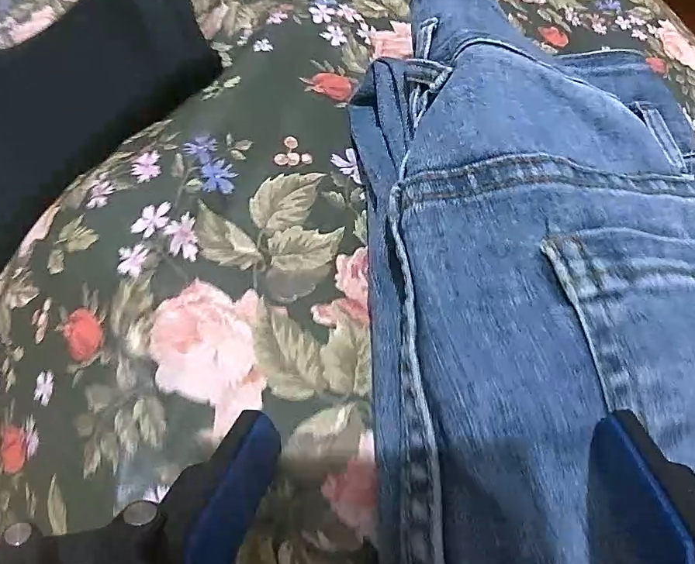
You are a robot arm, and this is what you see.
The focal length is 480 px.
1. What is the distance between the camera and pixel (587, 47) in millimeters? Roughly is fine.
about 297 mm
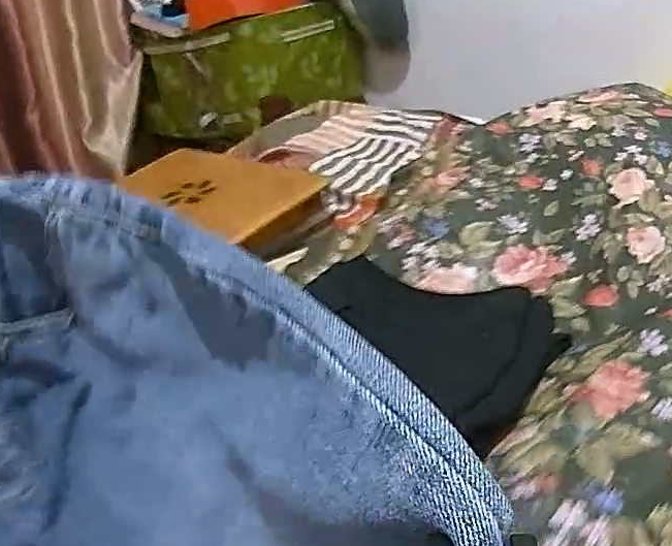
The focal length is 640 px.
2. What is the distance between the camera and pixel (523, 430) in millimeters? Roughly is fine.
about 332 mm
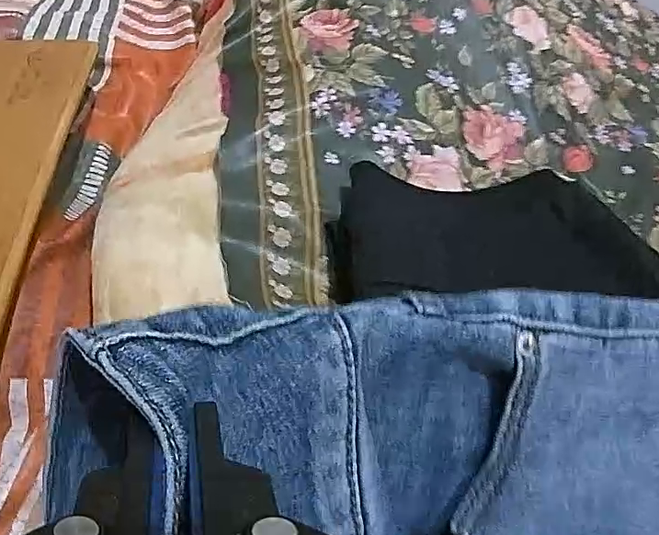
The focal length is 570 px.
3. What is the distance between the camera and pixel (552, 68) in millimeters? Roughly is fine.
about 455 mm
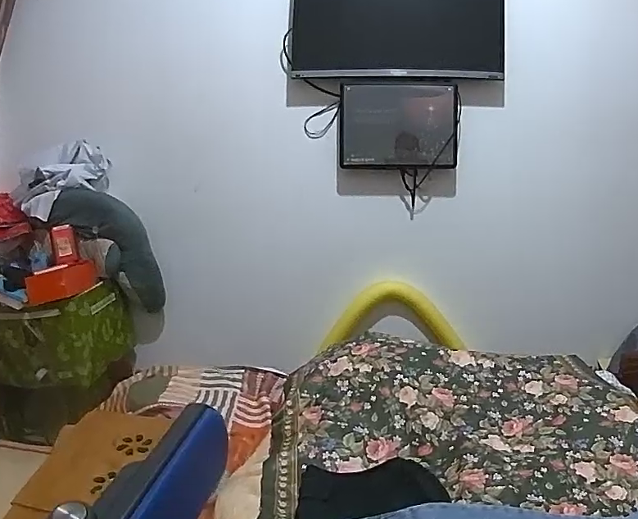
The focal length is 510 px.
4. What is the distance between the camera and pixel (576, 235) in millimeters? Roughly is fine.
about 1727 mm
